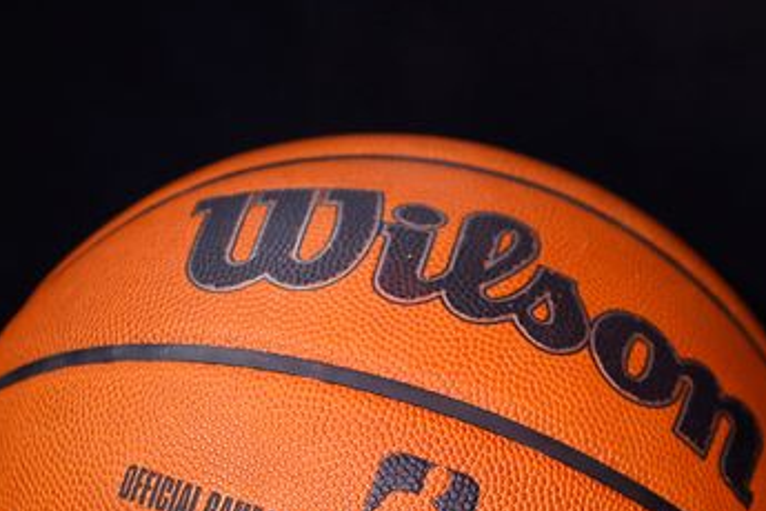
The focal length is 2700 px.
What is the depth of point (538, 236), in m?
0.73
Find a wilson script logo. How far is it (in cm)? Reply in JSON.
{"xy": [467, 292], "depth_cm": 70.6}
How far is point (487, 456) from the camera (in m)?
0.69
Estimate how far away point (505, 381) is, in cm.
69.5
